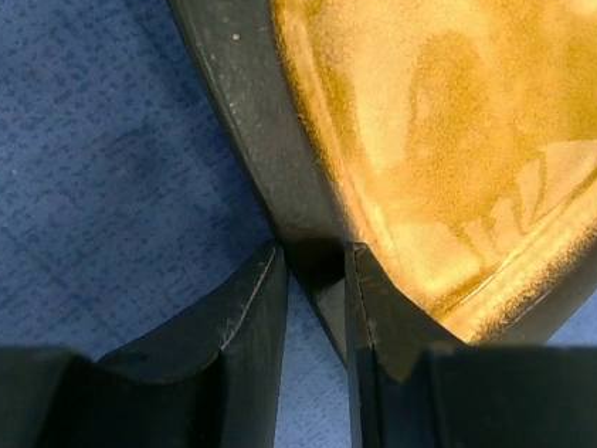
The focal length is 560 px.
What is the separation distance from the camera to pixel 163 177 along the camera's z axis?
5.50 inches

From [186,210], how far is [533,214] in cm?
13.9

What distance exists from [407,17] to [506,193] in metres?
0.082

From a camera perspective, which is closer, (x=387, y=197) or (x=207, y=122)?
(x=207, y=122)

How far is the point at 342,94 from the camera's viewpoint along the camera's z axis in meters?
0.148

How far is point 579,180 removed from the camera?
0.221 meters

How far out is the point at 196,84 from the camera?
0.136m

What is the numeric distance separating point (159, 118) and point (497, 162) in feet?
0.386

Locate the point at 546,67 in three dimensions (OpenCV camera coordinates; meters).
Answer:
(0.088, -0.056, 0.188)

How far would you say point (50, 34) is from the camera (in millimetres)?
118

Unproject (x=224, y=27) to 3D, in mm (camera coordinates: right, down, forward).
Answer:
(-16, -42, 117)

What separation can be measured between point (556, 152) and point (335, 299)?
0.112 meters

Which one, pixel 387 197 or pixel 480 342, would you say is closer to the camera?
pixel 387 197

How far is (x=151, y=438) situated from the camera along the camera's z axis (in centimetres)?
5.5

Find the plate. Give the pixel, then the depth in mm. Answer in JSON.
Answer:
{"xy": [484, 84], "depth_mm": 175}

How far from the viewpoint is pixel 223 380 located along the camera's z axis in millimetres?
73

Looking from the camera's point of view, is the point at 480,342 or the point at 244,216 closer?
the point at 244,216

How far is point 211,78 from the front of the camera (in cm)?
12.0
